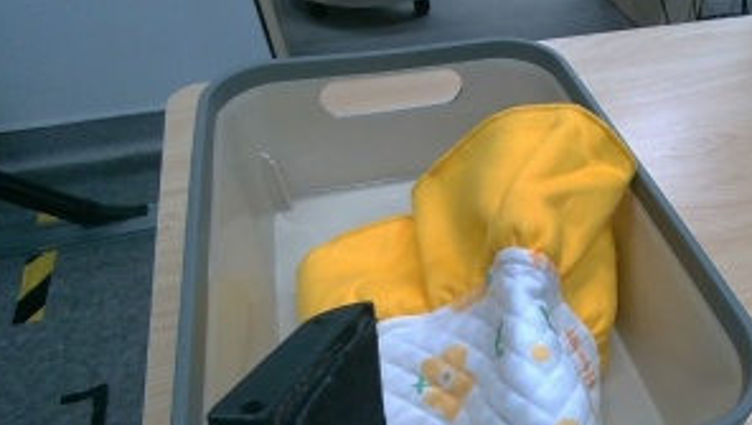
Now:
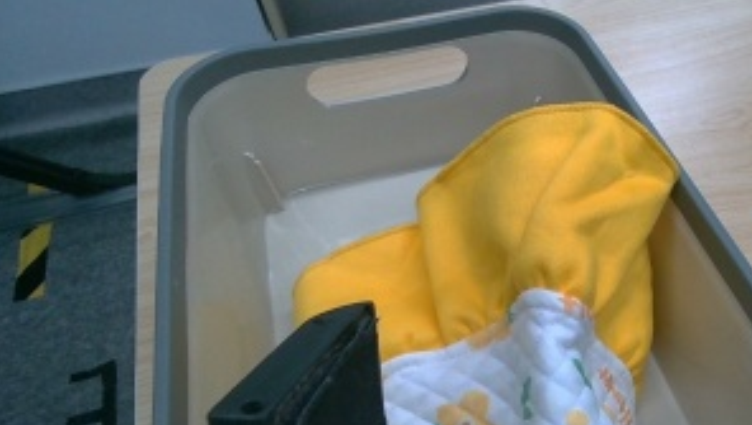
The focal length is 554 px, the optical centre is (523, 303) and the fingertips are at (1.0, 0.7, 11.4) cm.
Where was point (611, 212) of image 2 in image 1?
[576, 190]
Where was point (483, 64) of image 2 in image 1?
[475, 86]
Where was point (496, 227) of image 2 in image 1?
[478, 204]
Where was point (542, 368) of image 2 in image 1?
[512, 311]
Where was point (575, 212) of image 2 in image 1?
[544, 187]
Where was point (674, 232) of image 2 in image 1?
[636, 222]
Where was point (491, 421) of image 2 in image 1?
[469, 370]
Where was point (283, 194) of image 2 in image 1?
[292, 195]
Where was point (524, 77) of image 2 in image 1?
[510, 98]
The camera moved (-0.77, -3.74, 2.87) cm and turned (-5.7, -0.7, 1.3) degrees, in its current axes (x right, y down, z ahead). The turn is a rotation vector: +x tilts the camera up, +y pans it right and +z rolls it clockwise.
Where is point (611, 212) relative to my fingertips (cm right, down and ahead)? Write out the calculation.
Match in image 1: (576, 190)
Lens distortion: small
Corrected for the turn = (576, 190) rotated by (5.7, 0.7, -1.3) degrees = (581, 130)
Shift in y = 130 - 212 = -82 px
Pixels from centre = 130 - 303 = -173 px
Depth = (focal length × move down - pixels from centre × move ahead) / shift = (554 × (-3.74) - (-173) × 2.87) / (-82) = (-2071.96 - (-496.51)) / (-82) = -1575.45 / (-82) = 19.2 cm
Right of the camera = (x - centre x) × depth / focal length = (611 - 523) × 19.2 / 554 = 3.0 cm
Down from the camera = (y - centre y) × depth / focal length = (212 - 303) × 19.2 / 554 = -3.2 cm
Offset = (right, down, depth) - fingertips = (3.0, -3.2, 19.2) - (1.0, 0.7, 11.4) = (2.0, -3.9, 7.8) cm
Between the fingers? no
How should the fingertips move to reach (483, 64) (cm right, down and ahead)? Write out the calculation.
Match in image 1: (475, 86)
Lens distortion: small
Corrected for the turn = (475, 86) rotated by (5.7, 0.7, -1.3) degrees = (474, 21)
Shift in y = 21 - 64 = -43 px
Pixels from centre = 21 - 303 = -282 px
Depth = (focal length × move down - pixels from centre × move ahead) / shift = (554 × (-3.74) - (-282) × 2.87) / (-43) = (-2071.96 - (-809.34)) / (-43) = -1262.62 / (-43) = 29.4 cm
Right of the camera = (x - centre x) × depth / focal length = (483 - 523) × 29.4 / 554 = -2.1 cm
Down from the camera = (y - centre y) × depth / focal length = (64 - 303) × 29.4 / 554 = -12.7 cm
Offset = (right, down, depth) - fingertips = (-2.1, -12.7, 29.4) - (1.0, 0.7, 11.4) = (-3.1, -13.4, 18.0) cm
Between the fingers? no
